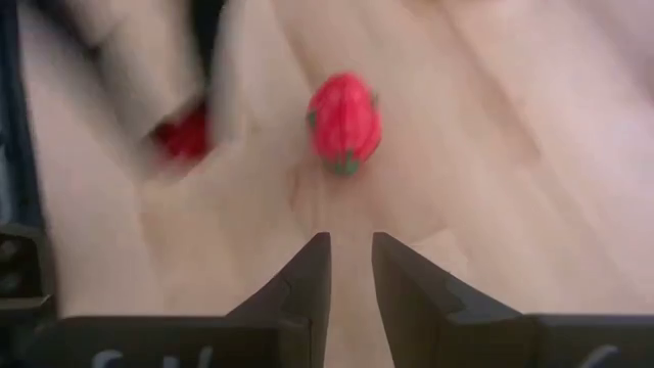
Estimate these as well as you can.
### To pick up the large red oval fruit, how wide is it across? Roughly is fine.
5 cm.

### At what distance from the camera does the large red oval fruit appear? Roughly is fine.
19 cm.

